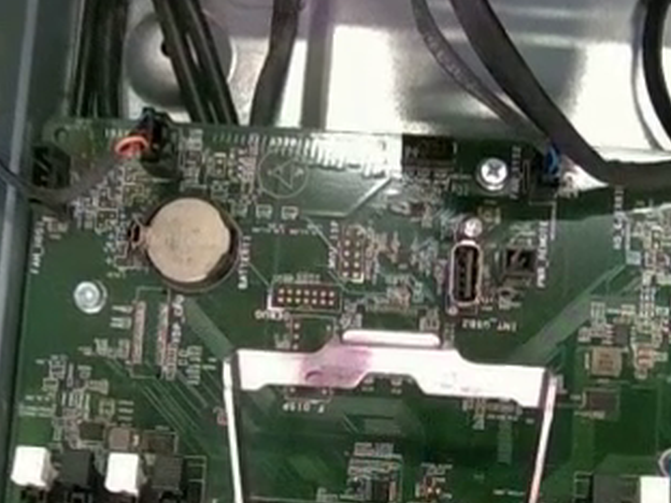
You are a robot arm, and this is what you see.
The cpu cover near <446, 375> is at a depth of 0.198 m.
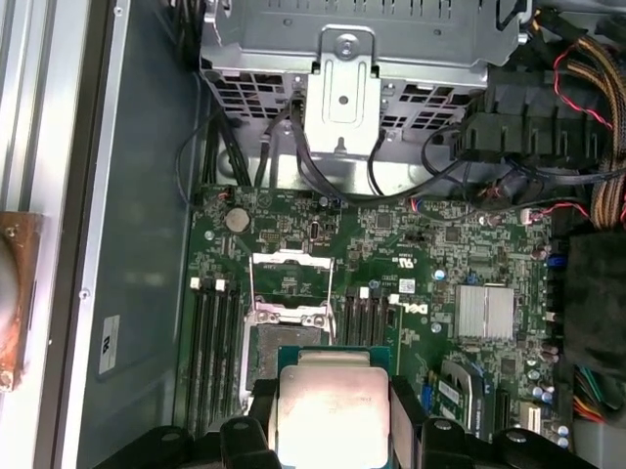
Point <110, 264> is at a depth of 0.204 m.
